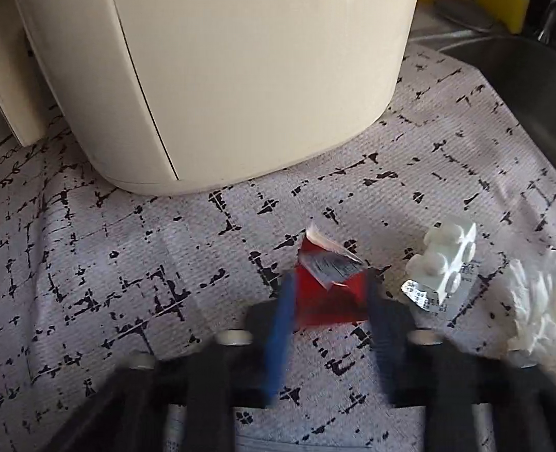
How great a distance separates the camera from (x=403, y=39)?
0.139 metres

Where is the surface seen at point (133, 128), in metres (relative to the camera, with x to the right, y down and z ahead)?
(-0.060, -0.038, 0.116)

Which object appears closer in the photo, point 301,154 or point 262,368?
point 262,368

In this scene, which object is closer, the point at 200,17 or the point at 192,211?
the point at 200,17

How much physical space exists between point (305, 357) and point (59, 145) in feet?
0.730

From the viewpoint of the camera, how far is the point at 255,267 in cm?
15.2

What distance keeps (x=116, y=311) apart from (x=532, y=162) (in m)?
0.274

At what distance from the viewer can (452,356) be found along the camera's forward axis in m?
0.065

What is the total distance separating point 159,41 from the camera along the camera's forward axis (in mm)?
86

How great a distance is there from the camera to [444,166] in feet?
0.553

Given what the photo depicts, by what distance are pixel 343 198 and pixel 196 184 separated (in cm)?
7.6

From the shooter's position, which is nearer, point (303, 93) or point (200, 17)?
point (200, 17)

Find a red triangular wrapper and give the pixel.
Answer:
(327, 297)

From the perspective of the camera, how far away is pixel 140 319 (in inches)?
5.54

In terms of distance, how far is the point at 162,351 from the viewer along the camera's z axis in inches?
5.26

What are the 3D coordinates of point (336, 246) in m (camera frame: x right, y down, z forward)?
(0.025, 0.009, 0.138)

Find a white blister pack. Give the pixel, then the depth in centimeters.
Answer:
(446, 266), 11.9 centimeters

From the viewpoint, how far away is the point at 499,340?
0.403 feet

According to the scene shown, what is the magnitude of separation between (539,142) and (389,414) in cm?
48.1
